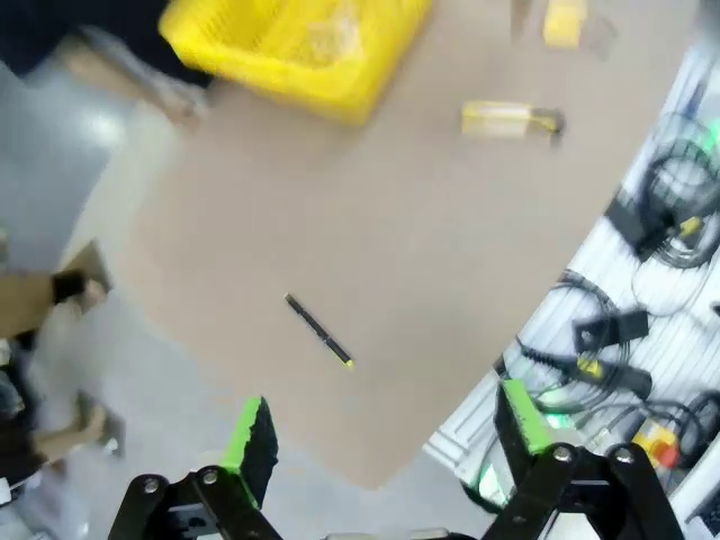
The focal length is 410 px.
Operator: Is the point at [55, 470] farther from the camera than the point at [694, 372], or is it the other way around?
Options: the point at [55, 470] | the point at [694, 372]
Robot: the point at [55, 470]
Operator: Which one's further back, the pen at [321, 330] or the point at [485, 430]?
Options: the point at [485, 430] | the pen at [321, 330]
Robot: the point at [485, 430]
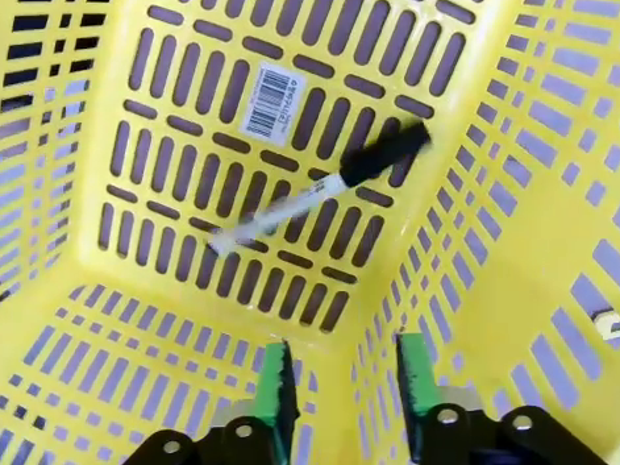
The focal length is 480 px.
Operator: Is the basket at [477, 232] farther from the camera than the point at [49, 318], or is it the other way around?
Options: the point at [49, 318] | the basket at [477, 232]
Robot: the point at [49, 318]
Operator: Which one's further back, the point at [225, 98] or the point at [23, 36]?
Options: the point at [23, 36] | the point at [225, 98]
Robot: the point at [225, 98]
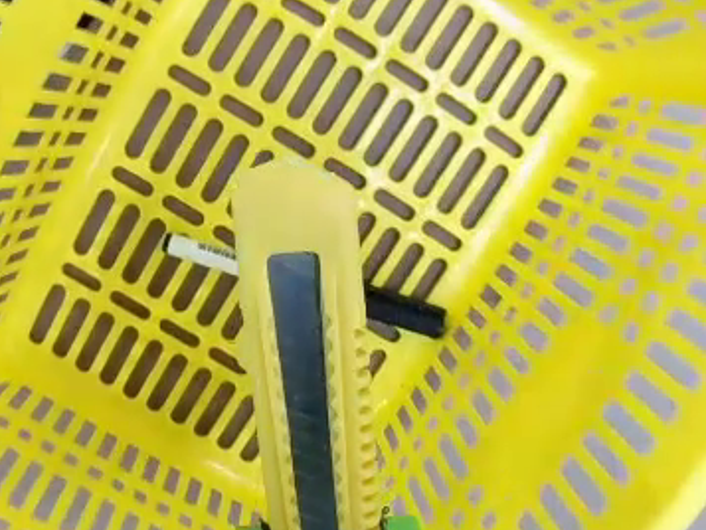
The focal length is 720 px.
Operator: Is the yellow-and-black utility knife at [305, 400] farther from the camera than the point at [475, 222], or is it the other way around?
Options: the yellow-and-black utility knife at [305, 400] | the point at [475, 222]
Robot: the point at [475, 222]
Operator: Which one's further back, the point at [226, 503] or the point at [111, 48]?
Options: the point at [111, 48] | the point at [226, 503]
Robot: the point at [226, 503]
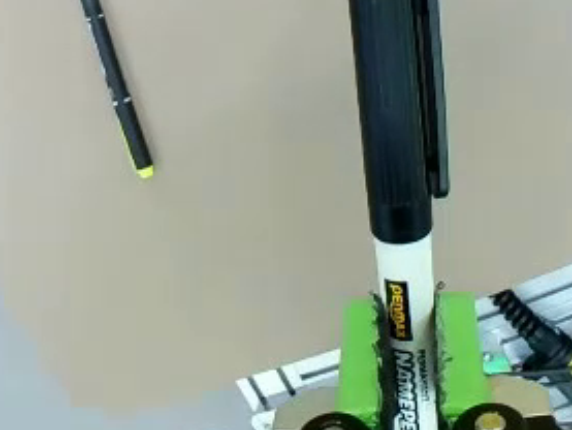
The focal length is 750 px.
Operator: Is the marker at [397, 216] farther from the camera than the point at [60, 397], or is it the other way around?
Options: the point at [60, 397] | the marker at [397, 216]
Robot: the point at [60, 397]
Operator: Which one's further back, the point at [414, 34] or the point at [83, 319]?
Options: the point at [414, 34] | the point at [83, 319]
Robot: the point at [83, 319]
